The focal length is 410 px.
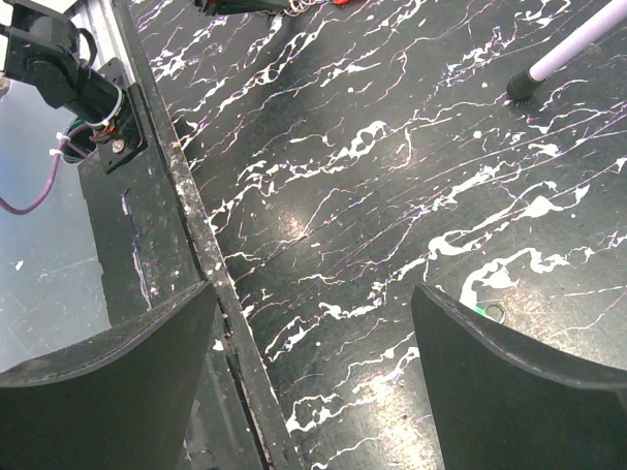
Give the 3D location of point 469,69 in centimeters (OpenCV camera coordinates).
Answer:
(13.9, -14.8, 36.0)

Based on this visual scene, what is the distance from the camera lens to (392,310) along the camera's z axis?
31.8cm

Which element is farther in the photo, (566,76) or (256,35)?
(256,35)

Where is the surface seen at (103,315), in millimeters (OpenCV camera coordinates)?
(-231, 89, 445)

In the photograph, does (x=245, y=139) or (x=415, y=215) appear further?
(x=245, y=139)

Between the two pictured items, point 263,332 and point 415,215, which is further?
point 263,332

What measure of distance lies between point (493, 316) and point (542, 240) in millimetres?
66

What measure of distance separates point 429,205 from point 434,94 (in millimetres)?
109

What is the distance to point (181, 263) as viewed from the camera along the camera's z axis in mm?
428

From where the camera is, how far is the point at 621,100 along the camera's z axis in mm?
299

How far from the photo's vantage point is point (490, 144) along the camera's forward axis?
0.330 m

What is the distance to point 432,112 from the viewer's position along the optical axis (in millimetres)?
361

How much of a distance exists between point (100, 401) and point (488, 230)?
0.962 feet

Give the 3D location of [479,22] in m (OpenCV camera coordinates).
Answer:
(0.154, -0.197, 0.372)

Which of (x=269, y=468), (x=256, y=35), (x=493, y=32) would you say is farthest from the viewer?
(x=256, y=35)

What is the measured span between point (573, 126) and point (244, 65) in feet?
1.165

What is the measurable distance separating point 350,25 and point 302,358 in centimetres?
34.8

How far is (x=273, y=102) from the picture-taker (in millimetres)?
446

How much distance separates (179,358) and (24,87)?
815 mm

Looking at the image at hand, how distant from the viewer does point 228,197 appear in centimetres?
42.6

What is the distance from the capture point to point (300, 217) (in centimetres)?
38.1

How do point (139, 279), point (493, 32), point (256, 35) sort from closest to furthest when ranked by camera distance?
point (493, 32) < point (139, 279) < point (256, 35)

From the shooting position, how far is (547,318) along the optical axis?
272mm
